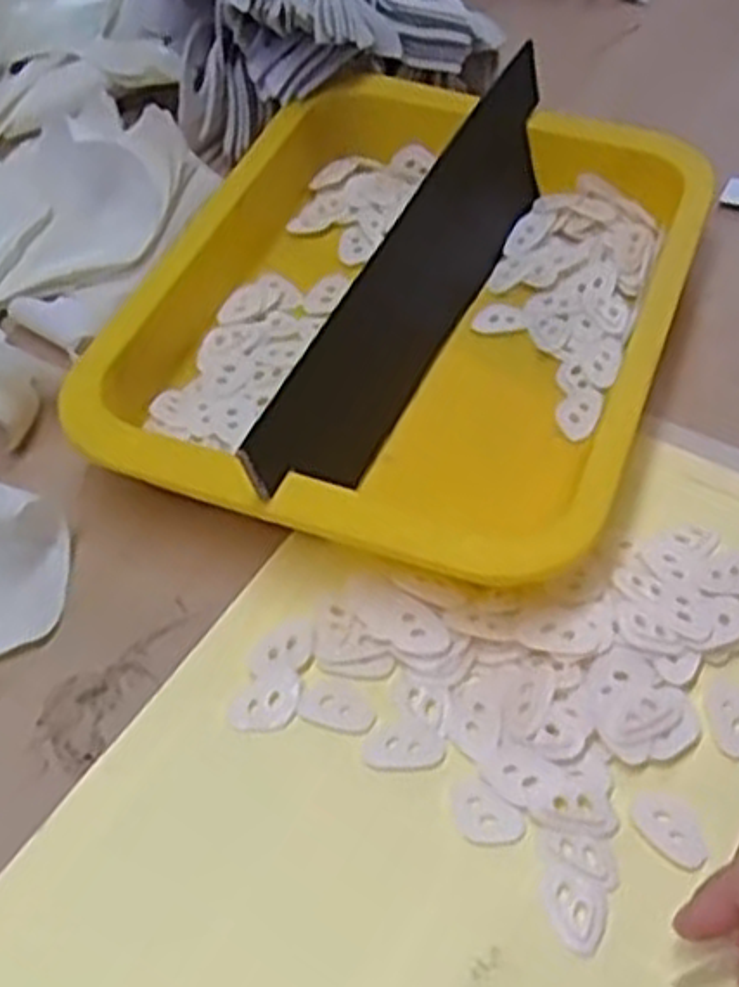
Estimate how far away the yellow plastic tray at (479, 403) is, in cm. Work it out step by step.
Endpoints: (83, 352), (606, 521)
Real span ≈ 22.4 cm
Apparent span = √((606 − 83)² + (521 − 352)²) = 550 px
Focal length ≈ 1120 px
Distance from the camera = focal length × real span ÷ apparent span = 1120 × 22.4 ÷ 550 = 45.6 cm
